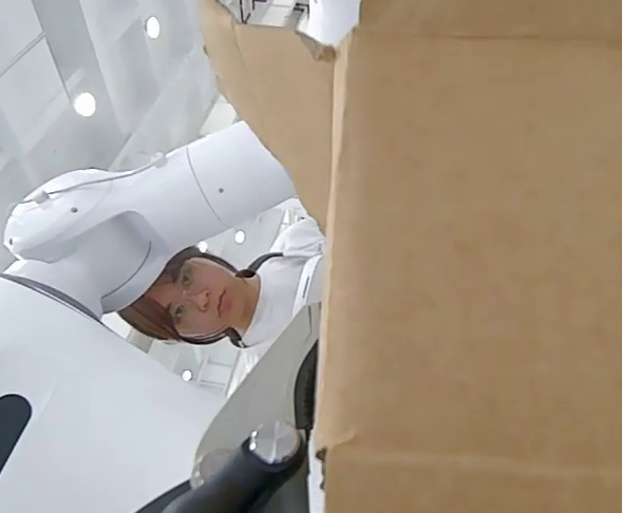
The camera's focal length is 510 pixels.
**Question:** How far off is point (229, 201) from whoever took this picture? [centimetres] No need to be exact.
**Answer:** 49

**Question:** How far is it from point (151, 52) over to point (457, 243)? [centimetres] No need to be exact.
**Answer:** 627

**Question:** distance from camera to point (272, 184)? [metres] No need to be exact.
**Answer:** 0.48

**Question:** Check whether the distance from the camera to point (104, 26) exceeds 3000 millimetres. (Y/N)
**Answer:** Y.

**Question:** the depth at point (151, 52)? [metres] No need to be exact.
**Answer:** 5.69

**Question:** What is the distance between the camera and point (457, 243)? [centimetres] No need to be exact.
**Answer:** 7

